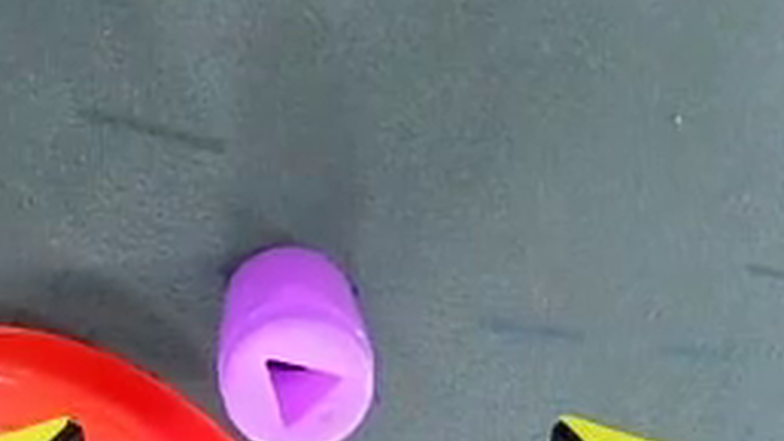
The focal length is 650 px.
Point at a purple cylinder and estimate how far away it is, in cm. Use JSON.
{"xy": [293, 354], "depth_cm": 11.9}
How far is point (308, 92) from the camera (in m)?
0.166
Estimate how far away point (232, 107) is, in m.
0.165
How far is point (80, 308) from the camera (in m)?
0.167
